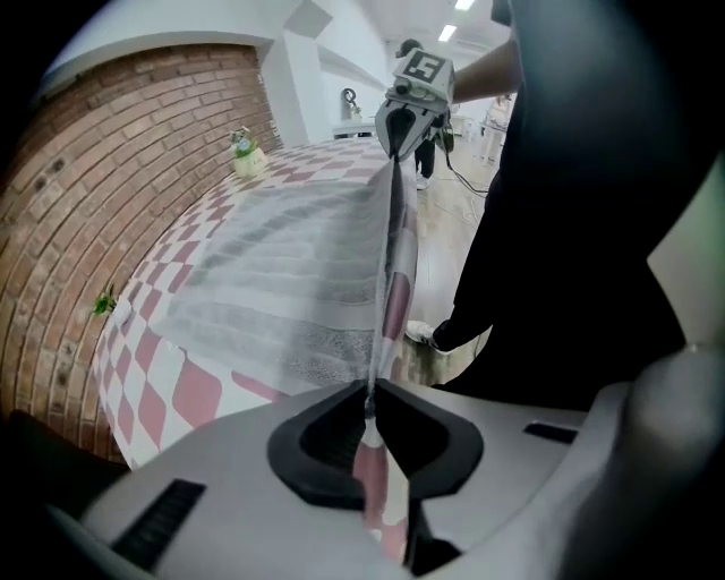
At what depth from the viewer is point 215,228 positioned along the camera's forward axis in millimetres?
296

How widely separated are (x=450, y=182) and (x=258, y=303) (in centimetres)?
278.3

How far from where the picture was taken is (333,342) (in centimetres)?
14.9

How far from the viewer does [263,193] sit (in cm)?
35.2

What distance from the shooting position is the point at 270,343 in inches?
6.02

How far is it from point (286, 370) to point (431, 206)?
2030mm

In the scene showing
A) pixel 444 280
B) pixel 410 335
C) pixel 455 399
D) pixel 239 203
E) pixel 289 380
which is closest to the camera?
pixel 455 399

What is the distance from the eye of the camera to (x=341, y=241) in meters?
0.22

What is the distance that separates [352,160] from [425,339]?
36.48 inches

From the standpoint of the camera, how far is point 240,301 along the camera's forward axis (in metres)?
0.18

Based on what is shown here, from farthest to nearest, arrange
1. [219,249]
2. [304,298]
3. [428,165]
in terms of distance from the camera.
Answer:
[428,165] → [219,249] → [304,298]

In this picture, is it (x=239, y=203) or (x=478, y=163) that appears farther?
(x=478, y=163)

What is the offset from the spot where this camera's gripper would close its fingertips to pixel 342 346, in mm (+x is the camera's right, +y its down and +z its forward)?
(-29, -5, 39)

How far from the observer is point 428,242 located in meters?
1.39

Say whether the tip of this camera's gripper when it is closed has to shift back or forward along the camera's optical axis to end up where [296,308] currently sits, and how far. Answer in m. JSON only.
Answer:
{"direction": "forward", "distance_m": 0.062}

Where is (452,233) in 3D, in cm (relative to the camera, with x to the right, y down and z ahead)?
(80.5, -54.9, 143.5)

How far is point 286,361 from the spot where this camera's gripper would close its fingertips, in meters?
0.09

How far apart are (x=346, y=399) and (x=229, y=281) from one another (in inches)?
9.08

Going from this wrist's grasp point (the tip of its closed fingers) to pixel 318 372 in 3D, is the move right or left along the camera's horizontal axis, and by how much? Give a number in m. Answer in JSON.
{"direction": "left", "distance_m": 0.049}

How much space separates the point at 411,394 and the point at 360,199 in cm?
29.7

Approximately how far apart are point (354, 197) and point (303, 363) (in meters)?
0.28

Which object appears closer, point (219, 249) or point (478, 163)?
point (219, 249)

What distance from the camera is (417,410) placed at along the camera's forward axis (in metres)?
0.07

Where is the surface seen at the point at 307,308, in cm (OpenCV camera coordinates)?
(-6.0, 1.6, 17.1)

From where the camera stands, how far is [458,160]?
268.1 cm

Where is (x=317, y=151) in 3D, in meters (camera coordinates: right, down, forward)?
(-0.189, -0.561, 0.546)
